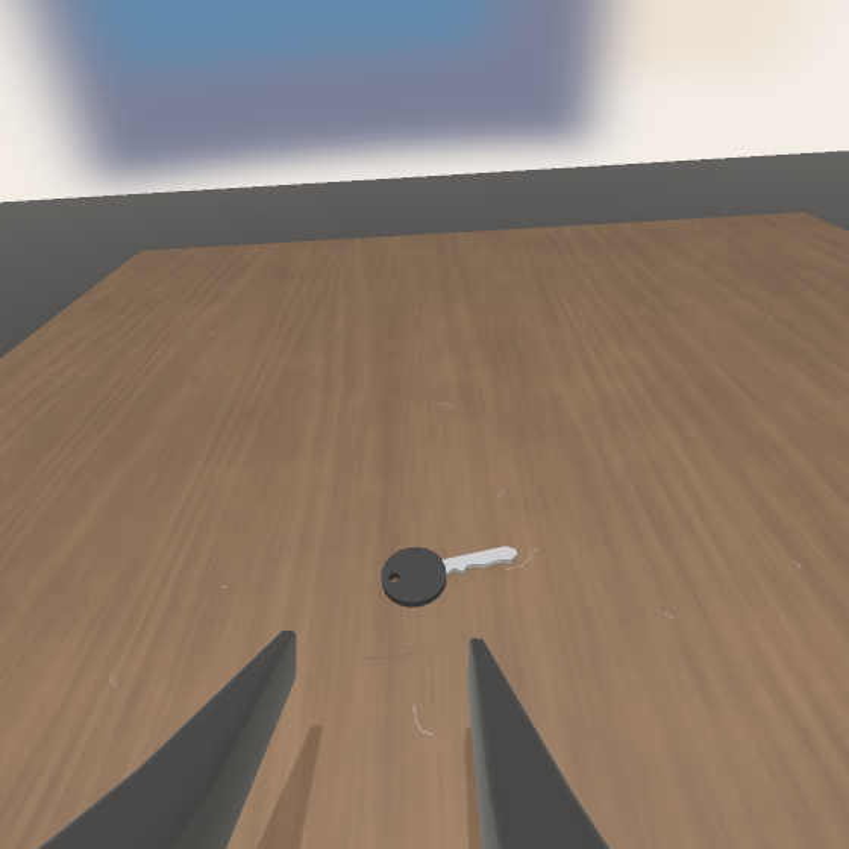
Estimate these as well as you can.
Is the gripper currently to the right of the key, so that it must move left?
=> nope
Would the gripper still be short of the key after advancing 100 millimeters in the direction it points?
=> nope
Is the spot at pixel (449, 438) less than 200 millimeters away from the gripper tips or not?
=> yep
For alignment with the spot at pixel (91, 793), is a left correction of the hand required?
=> yep
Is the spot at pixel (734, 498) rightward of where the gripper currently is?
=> yep
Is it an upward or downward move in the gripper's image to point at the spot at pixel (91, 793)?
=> down
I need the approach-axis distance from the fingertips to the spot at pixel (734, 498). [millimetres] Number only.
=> 101
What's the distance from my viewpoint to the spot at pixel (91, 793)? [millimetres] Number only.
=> 138
